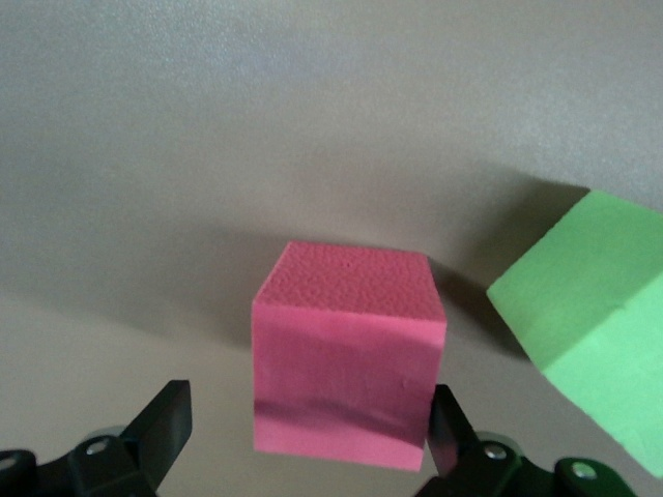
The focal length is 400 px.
Can you tell me the distance from the gripper's fingers to the pink-red block seen at x=346, y=351? Answer: ~5.2 cm
